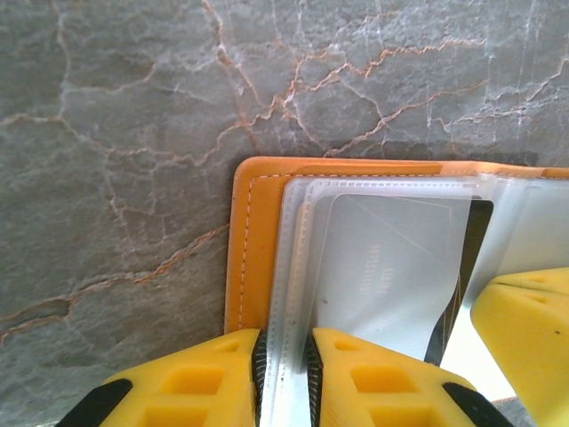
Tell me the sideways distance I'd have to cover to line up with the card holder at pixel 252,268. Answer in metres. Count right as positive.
-0.008
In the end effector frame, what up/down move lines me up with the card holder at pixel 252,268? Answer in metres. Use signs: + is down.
-0.023
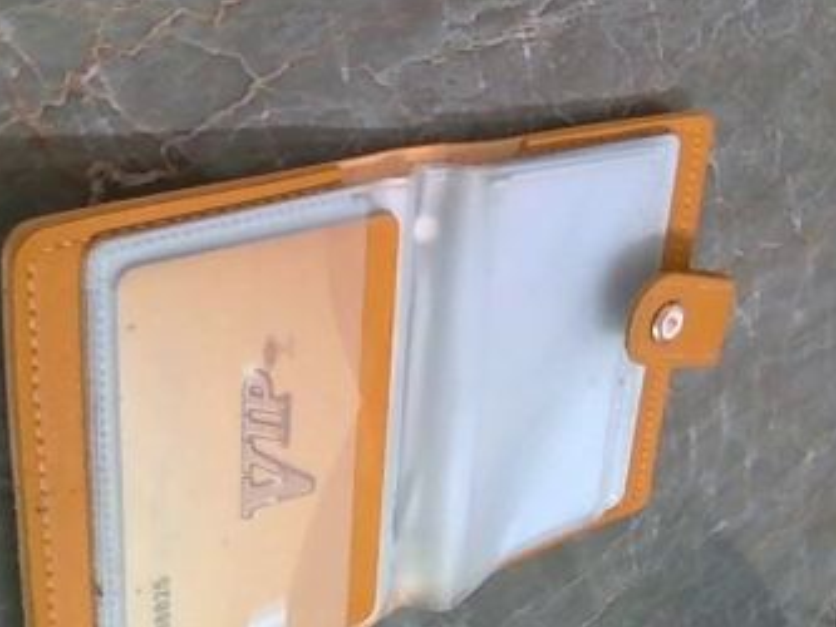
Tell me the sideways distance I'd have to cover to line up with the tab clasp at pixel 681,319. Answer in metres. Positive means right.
0.069
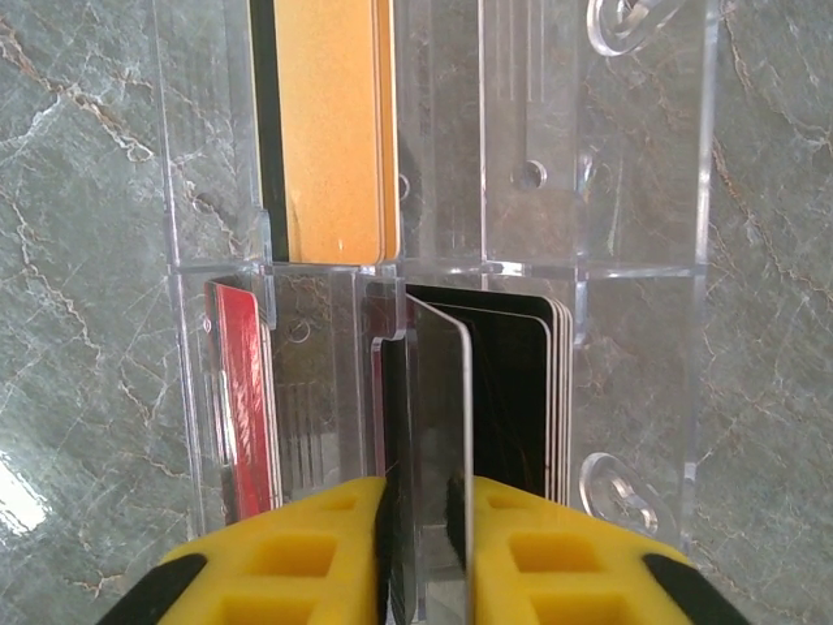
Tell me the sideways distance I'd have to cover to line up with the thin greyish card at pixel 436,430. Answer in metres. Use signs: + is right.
0.002
